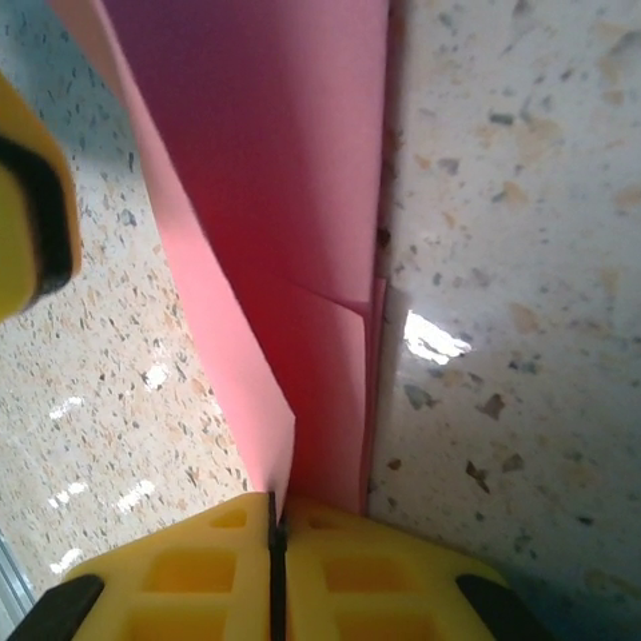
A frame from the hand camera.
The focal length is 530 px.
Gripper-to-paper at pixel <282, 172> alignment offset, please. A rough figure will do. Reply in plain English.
Move 0 millimeters right and 59 millimeters up.
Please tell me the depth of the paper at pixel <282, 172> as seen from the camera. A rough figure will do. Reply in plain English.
Its depth is about 71 millimeters.
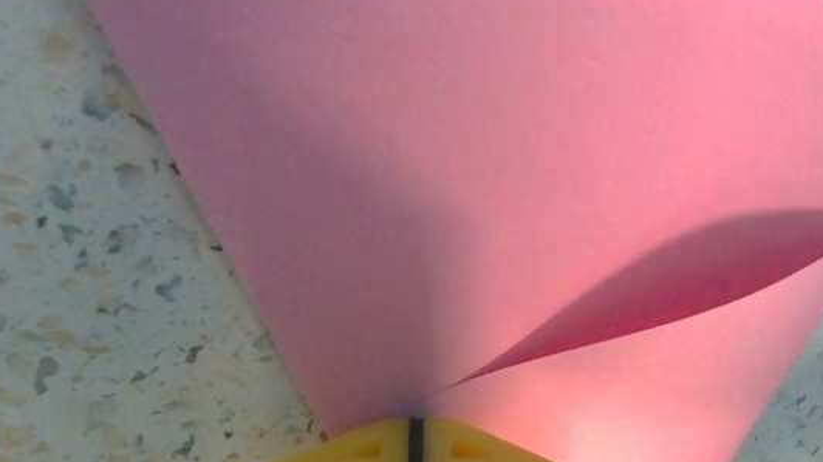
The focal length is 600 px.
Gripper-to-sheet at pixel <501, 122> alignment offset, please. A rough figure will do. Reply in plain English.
Move 11 millimeters right and 49 millimeters up.
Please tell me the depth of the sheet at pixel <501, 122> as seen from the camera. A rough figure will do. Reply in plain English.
Its depth is about 82 millimeters.
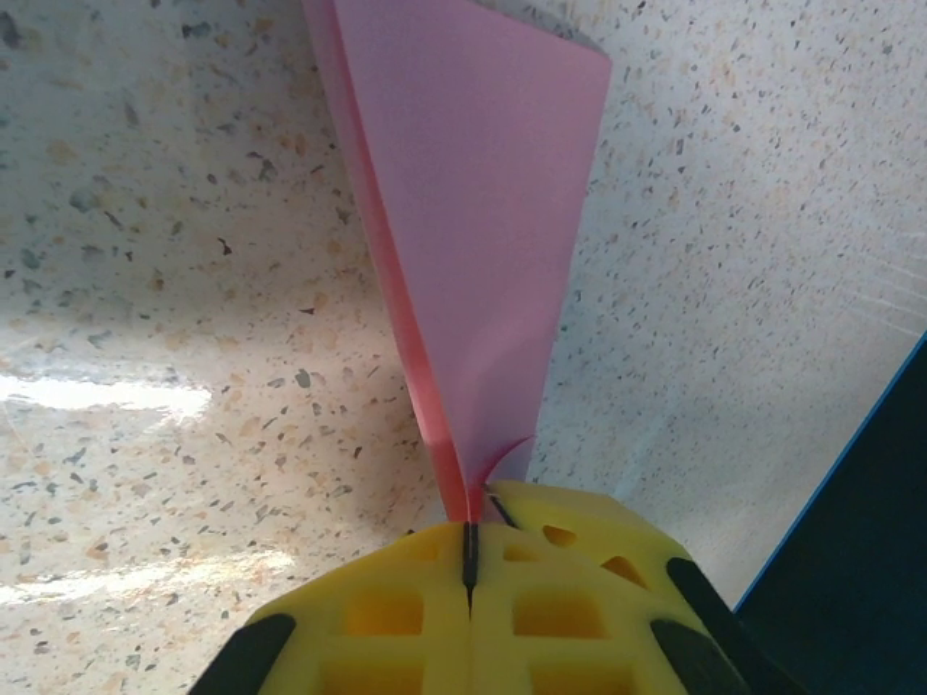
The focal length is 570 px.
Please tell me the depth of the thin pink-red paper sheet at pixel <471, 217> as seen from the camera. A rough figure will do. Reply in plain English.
Its depth is about 127 millimeters.
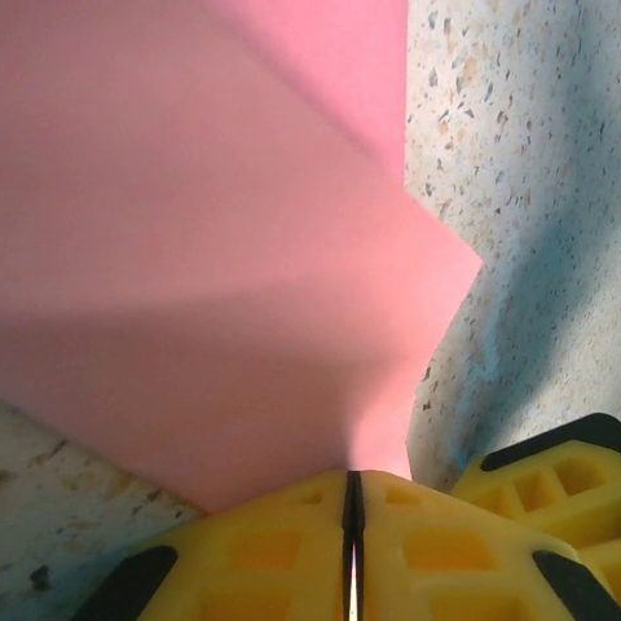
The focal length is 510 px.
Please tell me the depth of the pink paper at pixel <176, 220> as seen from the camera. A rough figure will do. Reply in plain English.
Its depth is about 53 millimeters.
